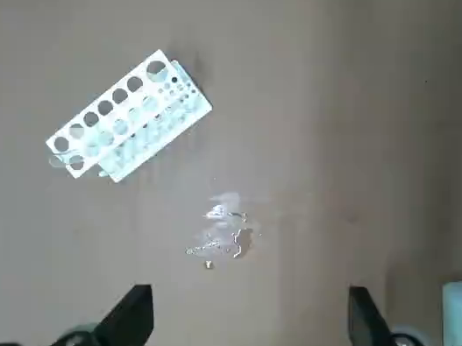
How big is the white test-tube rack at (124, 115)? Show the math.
Actual span ≈ 24.0 cm
Opposite edges: (68, 172), (189, 75)
Span in the image = √((189 - 68)² + (172 - 75)²) = 155 px
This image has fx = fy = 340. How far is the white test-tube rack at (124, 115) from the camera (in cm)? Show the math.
Distance = focal length · actual span / span in the image = 340 · 24.0 / 155 = 52.6 cm
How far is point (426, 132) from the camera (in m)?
0.586
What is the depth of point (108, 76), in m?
0.573
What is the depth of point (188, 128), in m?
0.589
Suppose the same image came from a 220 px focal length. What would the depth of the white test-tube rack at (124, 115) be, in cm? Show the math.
Distance = focal length · actual span / span in the image = 220 · 24.0 / 155 = 34.1 cm
